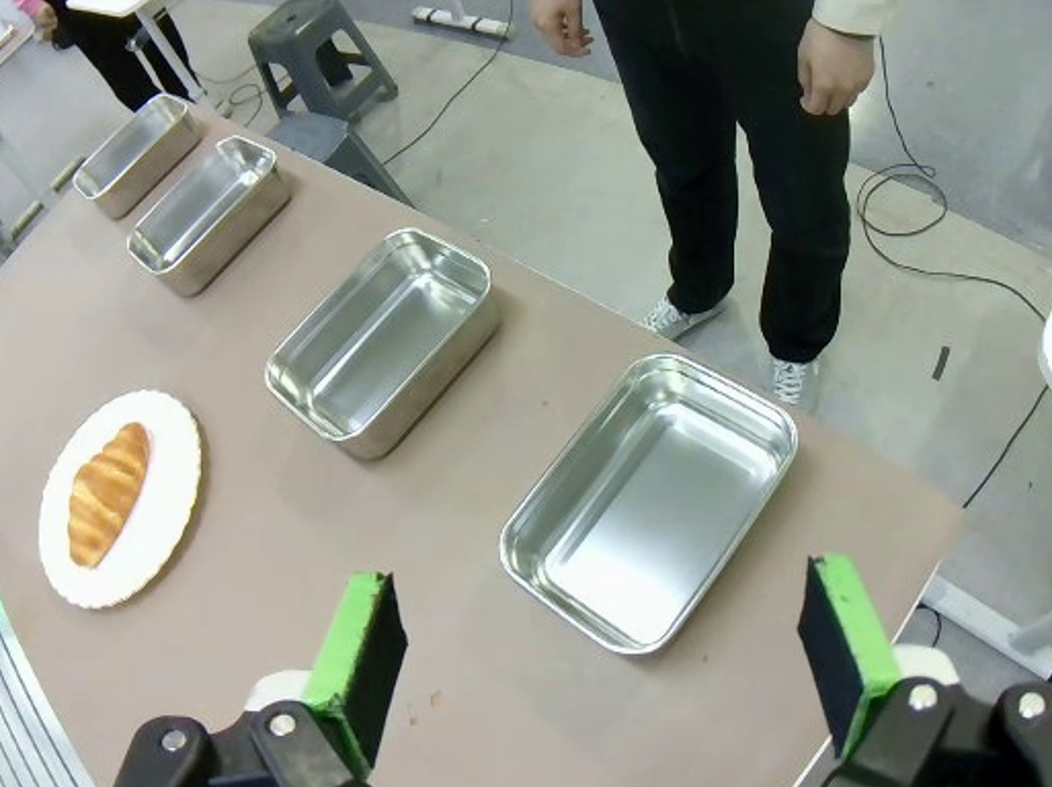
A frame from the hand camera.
Which side of the frame, right or left, holds the white plate at pixel (163, 509)? Left
Which border of the image, left or right, is nearer to the white plate at pixel (163, 509)? Left
